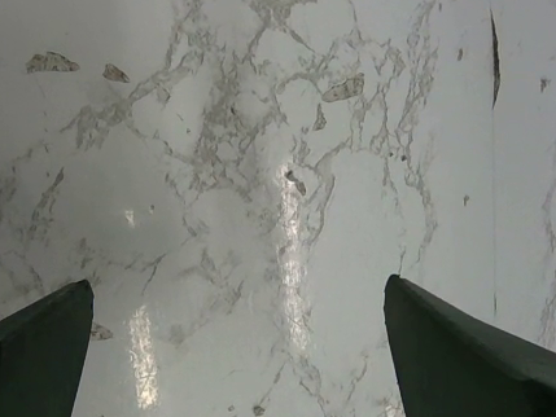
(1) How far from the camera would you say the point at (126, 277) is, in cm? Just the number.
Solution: 17.8
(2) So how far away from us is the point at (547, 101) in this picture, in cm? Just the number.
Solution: 33.4
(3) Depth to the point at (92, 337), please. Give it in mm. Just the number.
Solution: 172
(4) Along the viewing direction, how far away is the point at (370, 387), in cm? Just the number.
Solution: 25.5
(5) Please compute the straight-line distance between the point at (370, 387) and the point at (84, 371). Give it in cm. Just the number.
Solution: 14.5
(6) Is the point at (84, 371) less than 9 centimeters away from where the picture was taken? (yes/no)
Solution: no
